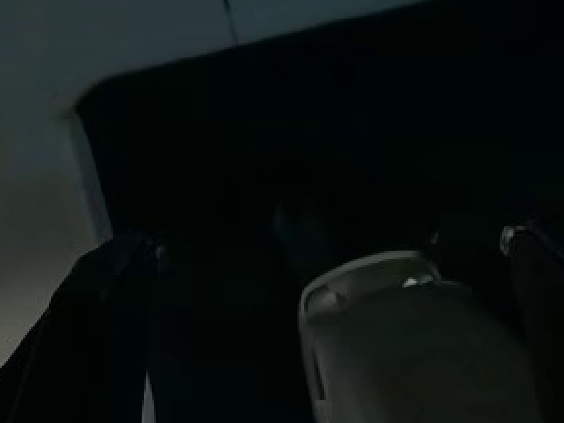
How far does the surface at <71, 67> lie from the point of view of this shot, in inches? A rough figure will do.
24 in

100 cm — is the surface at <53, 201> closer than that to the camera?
yes

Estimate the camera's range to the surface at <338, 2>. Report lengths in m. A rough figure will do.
0.63 m

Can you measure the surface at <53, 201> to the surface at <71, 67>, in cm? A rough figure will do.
11 cm

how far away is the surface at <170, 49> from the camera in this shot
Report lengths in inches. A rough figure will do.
25 in

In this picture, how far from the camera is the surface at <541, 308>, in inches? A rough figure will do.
4 in

